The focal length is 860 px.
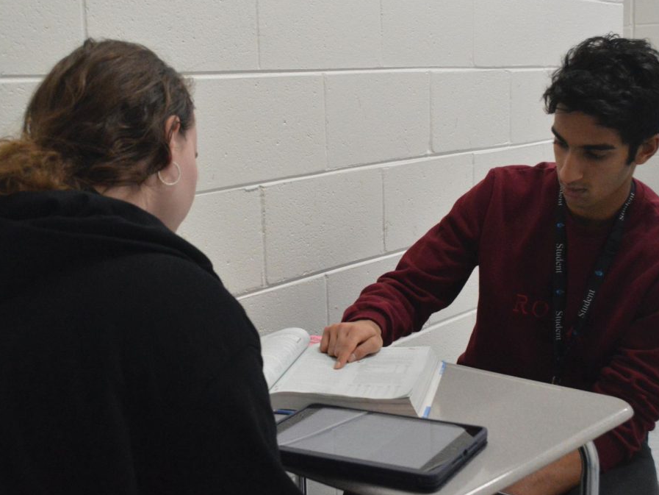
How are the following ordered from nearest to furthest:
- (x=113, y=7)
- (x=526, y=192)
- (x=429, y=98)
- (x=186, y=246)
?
1. (x=186, y=246)
2. (x=113, y=7)
3. (x=526, y=192)
4. (x=429, y=98)

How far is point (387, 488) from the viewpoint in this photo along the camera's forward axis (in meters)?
1.05

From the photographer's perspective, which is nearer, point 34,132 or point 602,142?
point 34,132

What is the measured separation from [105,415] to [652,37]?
13.3 ft

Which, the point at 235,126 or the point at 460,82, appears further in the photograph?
the point at 460,82

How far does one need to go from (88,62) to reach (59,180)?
0.17 m

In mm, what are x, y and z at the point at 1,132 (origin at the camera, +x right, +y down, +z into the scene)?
(-531, -185, 1368)

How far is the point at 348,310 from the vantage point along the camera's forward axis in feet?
5.56

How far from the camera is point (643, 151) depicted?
1688 millimetres

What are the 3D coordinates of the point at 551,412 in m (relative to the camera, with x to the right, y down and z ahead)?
(0.34, 0.25, 1.31)

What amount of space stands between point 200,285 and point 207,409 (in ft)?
0.42

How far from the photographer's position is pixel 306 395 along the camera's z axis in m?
1.27

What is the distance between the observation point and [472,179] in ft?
7.79

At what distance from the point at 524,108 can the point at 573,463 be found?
4.45 feet

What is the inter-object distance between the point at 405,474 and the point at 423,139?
1298mm

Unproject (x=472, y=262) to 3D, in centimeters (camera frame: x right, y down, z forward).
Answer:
(32, 3, 191)

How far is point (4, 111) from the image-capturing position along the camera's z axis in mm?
1366

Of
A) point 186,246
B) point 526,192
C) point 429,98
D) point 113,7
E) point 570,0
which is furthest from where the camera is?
point 570,0

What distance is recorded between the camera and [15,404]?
85 centimetres

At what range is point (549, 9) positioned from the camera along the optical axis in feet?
8.44

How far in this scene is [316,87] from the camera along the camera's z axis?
73.9 inches

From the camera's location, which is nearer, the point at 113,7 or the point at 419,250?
the point at 113,7

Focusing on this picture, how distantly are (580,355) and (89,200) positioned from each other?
1110 mm
